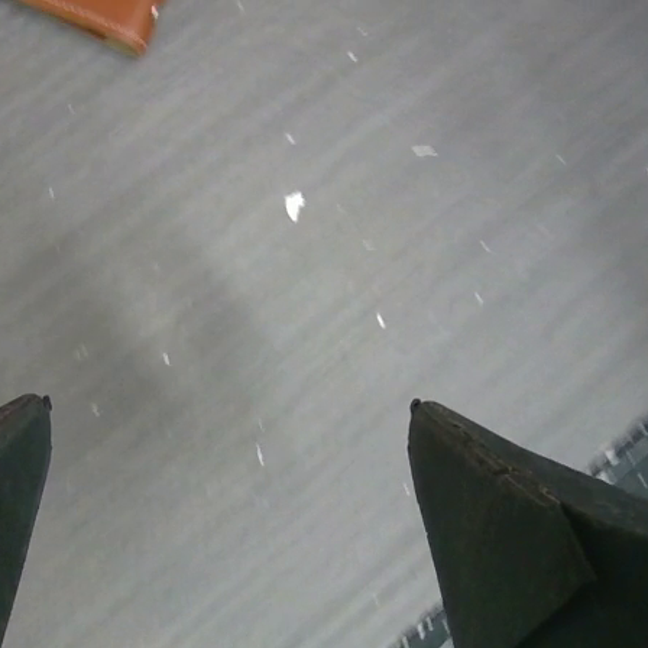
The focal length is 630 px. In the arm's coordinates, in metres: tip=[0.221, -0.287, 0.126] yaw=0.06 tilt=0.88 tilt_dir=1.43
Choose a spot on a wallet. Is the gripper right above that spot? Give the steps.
Wallet: at (117, 18)
Going straight down, the gripper lands at: (169, 379)
Error right in the picture: about -0.022 m
Error up in the picture: about 0.134 m
Picture right, in the arm's axes = (cos(yaw), sin(yaw)) = (cos(0.06), sin(0.06)) = (0.998, 0.060)
Picture up, in the arm's axes = (-sin(yaw), cos(yaw)) = (-0.060, 0.998)
Move = error right * picture right + error up * picture up = -0.022 * (0.998, 0.060) + 0.134 * (-0.060, 0.998) = (-0.030, 0.132) m
Goal = tip + move = (0.221, -0.287) + (-0.030, 0.132) = (0.191, -0.155) m
Length of the move = sqrt((-0.030)^2 + 0.132^2) = 0.135 m
Lined up (within 0.02 m)? 0.135 >= 0.02, so no
